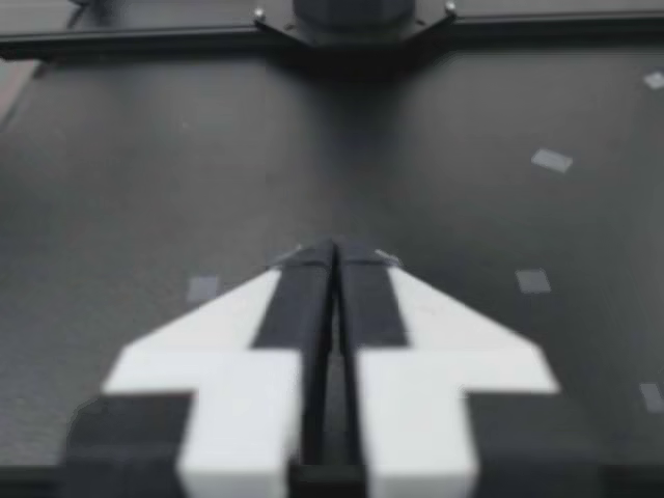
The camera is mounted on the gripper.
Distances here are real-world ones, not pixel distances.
The spot at pixel (417, 145) lies at a distance from the spot at pixel (454, 49) of about 16.4 cm.
In this image, the depth of the spot at pixel (400, 162) is roughly 52.5 cm.
Along the camera's viewing axis, the spot at pixel (196, 157) is 54.5 cm out.
Between the spot at pixel (85, 184) and the spot at pixel (186, 287), the greater distance from the camera belongs to the spot at pixel (85, 184).
